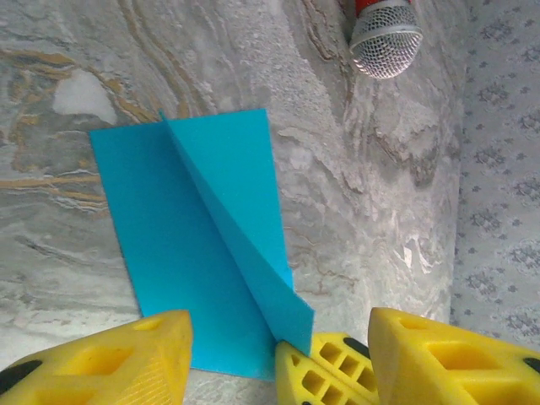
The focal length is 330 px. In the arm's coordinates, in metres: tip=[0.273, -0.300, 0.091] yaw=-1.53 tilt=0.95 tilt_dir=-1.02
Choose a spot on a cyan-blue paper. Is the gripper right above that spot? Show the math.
Cyan-blue paper: at (190, 185)
Where the gripper would land: (142, 281)
Offset right in the image ≈ 0.021 m
Offset up in the image ≈ 0.041 m
Image right, in the arm's axes = (cos(yaw), sin(yaw)) = (cos(-1.53), sin(-1.53)) = (0.041, -0.999)
Image up, in the arm's axes = (-sin(yaw), cos(yaw)) = (0.999, 0.041)
Move = offset right · image right + offset up · image up = 0.021 · (0.041, -0.999) + 0.041 · (0.999, 0.041) = (0.042, -0.019) m
Goal = tip + move = (0.273, -0.300) + (0.042, -0.019) = (0.315, -0.319) m
Distance to move = √(0.042² + (-0.019)²) = 0.046 m
Lined up (within 0.02 m)? 0.046 ≥ 0.02, so no
